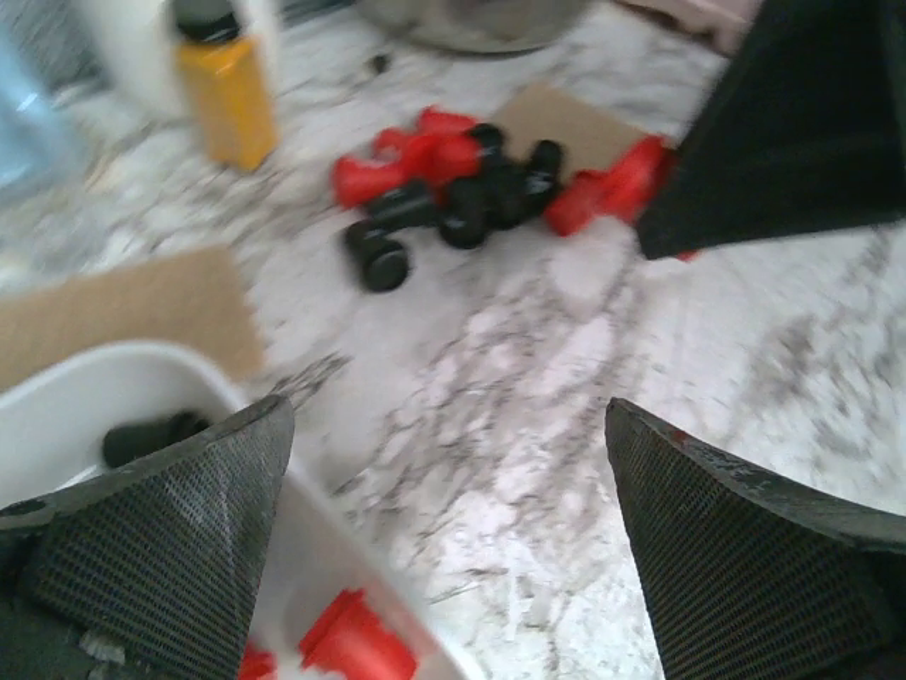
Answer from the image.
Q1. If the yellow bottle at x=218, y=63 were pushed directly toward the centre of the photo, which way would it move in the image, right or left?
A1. Right.

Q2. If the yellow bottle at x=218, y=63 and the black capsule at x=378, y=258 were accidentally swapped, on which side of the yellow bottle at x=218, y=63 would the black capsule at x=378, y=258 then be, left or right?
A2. Left.

